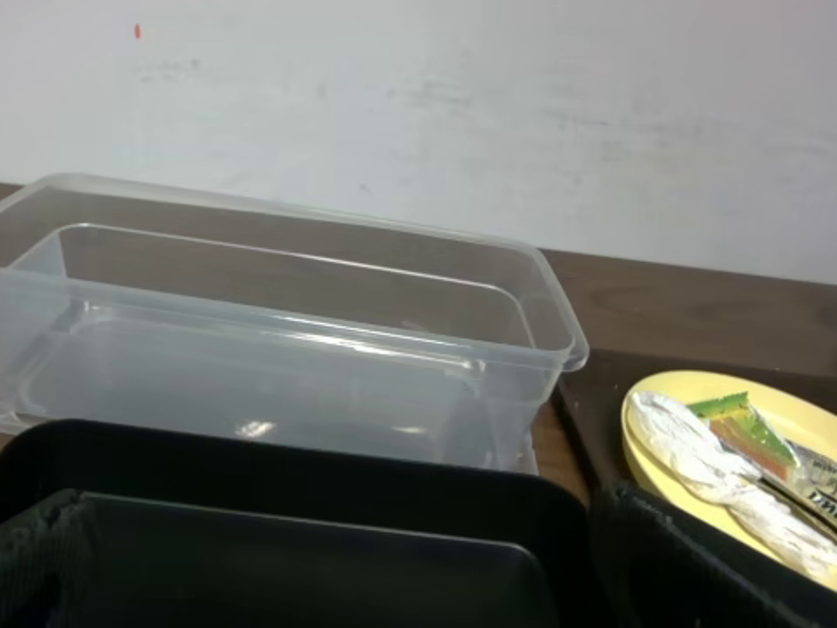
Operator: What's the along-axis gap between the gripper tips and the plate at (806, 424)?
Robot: Close to 23.7 centimetres.
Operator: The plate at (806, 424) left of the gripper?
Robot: nope
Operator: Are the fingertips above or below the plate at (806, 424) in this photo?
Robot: The fingertips appear below the plate at (806, 424) in the photo.
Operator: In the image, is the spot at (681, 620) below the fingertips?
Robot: Yep.
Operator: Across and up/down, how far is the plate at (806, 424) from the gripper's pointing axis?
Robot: Move the gripper 31.5 centimetres to the right and 16.0 centimetres down.
